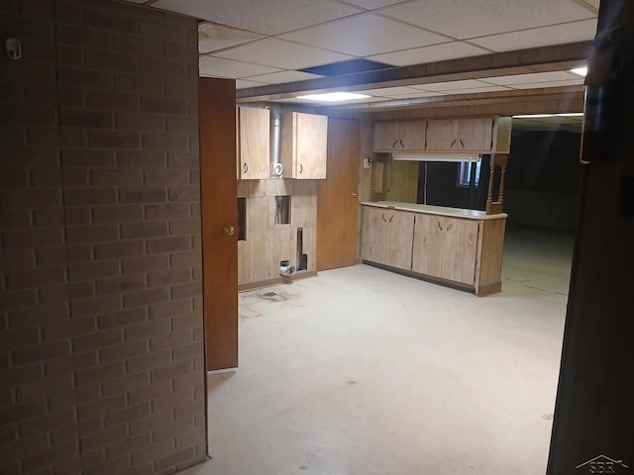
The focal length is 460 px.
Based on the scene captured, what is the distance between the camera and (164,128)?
207 cm

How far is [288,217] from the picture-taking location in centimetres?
576

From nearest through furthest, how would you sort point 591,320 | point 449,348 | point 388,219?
point 591,320, point 449,348, point 388,219

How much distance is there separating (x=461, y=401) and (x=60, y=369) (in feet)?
7.91

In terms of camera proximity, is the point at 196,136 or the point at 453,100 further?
the point at 453,100

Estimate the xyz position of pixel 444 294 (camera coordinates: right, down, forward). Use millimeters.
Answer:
(1528, 684, 5488)

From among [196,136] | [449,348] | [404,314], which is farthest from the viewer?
[404,314]

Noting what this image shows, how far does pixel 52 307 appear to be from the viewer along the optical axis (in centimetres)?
184

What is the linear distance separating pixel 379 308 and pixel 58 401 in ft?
11.4

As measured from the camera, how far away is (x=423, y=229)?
19.3 feet

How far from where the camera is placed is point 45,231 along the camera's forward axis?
179cm

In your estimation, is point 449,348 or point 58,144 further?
point 449,348

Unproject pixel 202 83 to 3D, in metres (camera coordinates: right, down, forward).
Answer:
(-0.73, -0.98, 2.92)

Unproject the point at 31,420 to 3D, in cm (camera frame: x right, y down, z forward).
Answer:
(-115, 73, 184)

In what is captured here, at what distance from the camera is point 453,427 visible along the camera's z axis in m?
2.77

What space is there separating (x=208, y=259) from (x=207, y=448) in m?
1.30

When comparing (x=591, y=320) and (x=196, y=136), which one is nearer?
(x=591, y=320)

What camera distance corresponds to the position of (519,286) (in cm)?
592

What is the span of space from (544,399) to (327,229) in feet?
12.0

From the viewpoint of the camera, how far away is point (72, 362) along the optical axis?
192 centimetres

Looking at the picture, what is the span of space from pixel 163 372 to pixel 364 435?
3.95 feet

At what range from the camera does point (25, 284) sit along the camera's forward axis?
1.76 meters

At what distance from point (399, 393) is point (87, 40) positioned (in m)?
2.73
